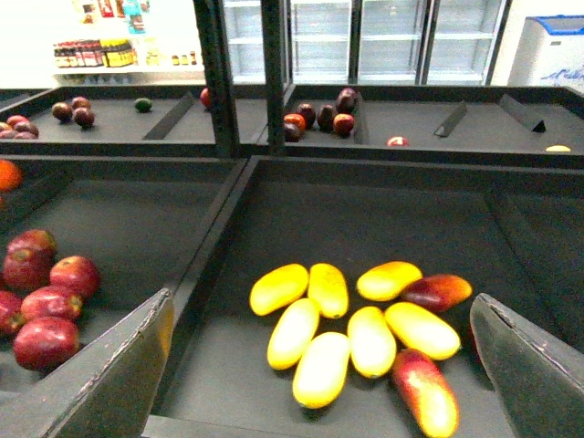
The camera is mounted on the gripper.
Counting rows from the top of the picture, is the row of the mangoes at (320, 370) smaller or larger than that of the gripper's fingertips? The row number is larger for the mangoes at (320, 370).
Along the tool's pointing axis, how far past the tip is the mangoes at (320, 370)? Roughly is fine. It's 10 inches.
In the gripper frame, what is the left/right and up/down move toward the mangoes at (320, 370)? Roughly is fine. You'd move 1 inch right and 13 inches down.
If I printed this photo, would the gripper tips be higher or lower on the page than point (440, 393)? The gripper tips are higher in the photo.
